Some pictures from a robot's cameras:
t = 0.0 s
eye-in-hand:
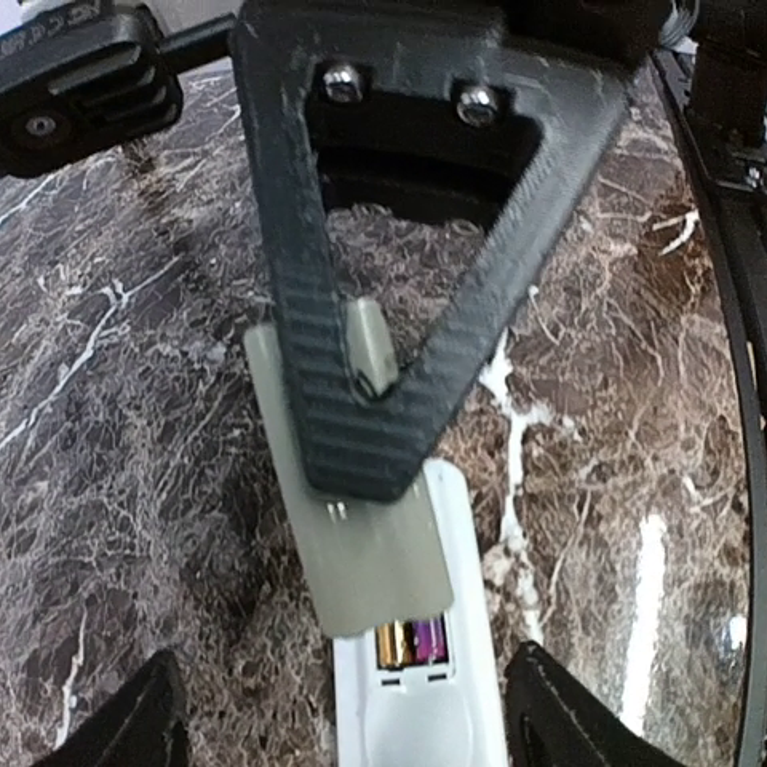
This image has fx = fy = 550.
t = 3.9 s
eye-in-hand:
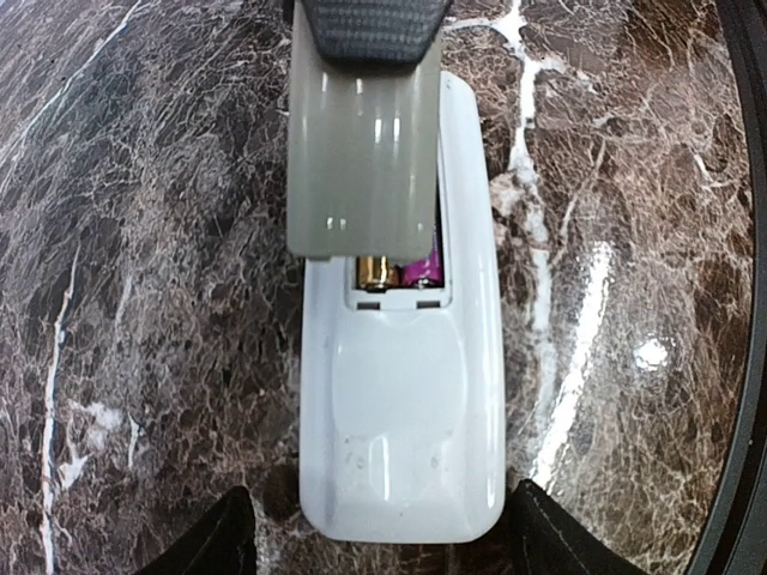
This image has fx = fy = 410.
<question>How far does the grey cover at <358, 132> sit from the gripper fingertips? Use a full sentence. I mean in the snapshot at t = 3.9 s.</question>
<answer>The gap between the jaw tips and the grey cover at <358, 132> is about 3.3 inches.</answer>
